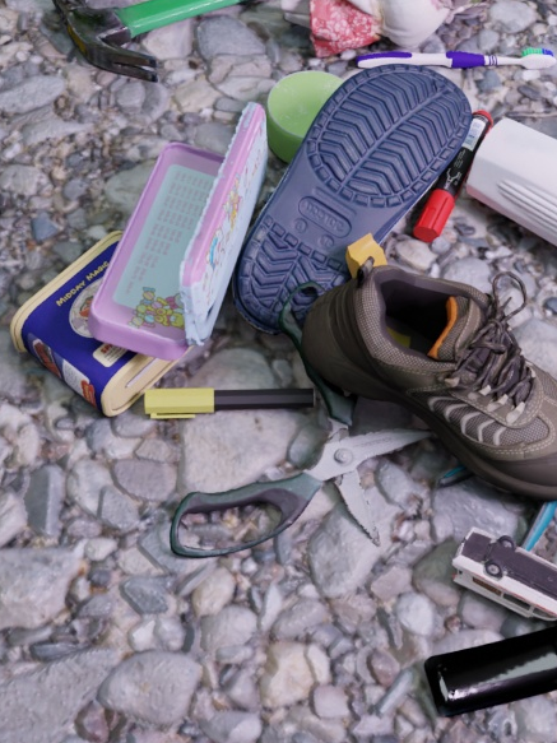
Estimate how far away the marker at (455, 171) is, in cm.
99.7
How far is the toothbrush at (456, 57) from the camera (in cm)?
107.9
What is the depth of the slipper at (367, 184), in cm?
92.8
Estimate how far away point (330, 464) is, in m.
0.826
